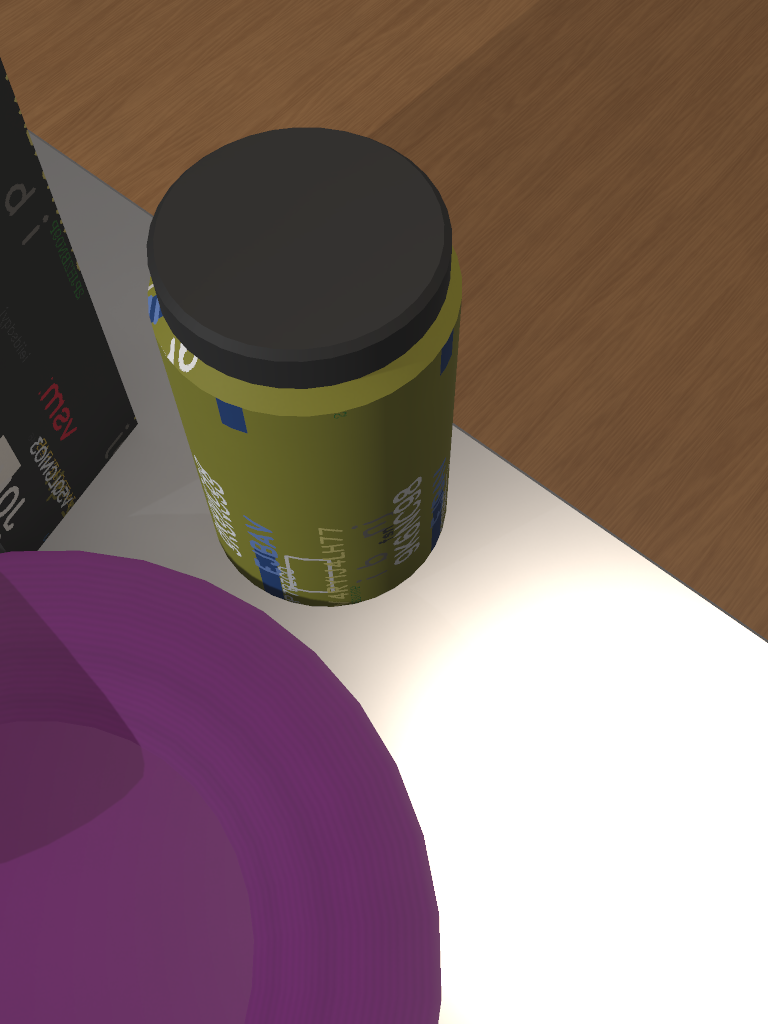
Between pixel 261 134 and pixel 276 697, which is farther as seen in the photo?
pixel 276 697

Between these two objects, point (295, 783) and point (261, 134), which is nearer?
point (261, 134)

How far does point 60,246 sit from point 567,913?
24.7 cm

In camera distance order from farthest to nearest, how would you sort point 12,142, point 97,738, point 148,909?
point 97,738, point 148,909, point 12,142

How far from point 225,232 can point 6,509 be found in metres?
0.139

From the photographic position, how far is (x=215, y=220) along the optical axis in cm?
28.1

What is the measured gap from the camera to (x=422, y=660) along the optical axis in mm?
375

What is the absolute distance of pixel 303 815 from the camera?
340 millimetres

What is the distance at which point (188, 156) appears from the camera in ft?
4.737

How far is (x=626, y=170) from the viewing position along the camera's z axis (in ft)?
4.666

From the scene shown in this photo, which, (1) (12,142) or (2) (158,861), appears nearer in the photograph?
(1) (12,142)

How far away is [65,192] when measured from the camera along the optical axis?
18.76 inches

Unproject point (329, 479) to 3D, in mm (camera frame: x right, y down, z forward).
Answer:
(-15, -9, 305)

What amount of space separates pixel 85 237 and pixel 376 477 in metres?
0.221

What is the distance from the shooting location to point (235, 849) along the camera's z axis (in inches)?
13.49

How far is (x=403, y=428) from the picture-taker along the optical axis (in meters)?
0.298

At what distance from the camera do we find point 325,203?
11.13 inches

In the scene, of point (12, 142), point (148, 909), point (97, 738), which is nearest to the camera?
point (12, 142)

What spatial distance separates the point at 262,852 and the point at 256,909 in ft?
0.053

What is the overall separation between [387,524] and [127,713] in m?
0.105

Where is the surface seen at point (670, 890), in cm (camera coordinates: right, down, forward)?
(8.6, 11.3, 33.9)

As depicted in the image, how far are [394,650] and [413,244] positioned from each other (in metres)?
0.150

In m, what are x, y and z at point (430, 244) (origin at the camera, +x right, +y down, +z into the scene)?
(0.011, -0.065, 0.276)
